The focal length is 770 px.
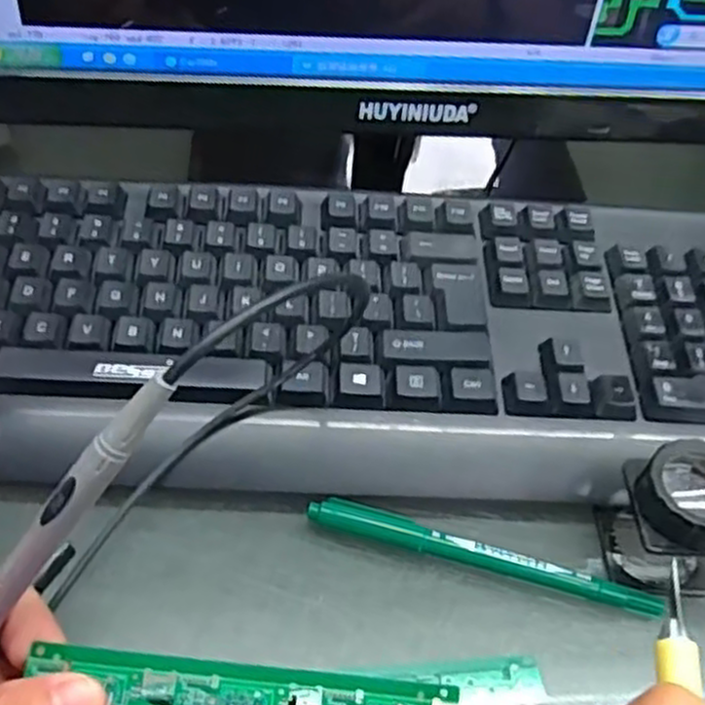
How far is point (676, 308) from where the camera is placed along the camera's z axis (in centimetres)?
37.0

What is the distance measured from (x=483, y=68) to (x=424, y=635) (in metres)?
0.26

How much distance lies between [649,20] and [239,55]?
0.19 m

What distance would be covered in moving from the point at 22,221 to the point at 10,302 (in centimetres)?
4.8

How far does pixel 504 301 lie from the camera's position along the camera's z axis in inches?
14.32

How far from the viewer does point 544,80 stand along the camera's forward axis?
386 millimetres

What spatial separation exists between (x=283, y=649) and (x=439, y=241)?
20.1cm

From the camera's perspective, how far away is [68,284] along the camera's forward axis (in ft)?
1.11

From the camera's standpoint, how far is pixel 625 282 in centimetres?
37.6

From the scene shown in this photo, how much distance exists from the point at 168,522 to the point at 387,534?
3.45 inches

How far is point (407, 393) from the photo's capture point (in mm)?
328

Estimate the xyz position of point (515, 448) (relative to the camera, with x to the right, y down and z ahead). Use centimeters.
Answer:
(6.8, 4.1, 32.6)

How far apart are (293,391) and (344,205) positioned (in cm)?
10.9

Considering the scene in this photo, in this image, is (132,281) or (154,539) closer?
(154,539)

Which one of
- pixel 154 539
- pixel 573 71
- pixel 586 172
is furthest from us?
pixel 586 172

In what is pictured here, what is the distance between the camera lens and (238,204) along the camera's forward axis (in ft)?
1.24

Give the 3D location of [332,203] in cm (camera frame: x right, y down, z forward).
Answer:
(-1.0, -7.3, 38.2)

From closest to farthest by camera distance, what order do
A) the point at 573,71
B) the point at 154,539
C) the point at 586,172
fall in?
1. the point at 154,539
2. the point at 573,71
3. the point at 586,172

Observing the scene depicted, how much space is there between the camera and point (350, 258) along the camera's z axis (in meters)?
0.36

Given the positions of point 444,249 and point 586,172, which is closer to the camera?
point 444,249

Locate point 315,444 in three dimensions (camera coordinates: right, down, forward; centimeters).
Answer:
(-1.6, 3.8, 31.8)

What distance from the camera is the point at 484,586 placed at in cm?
30.3

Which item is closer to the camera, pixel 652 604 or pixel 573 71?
pixel 652 604
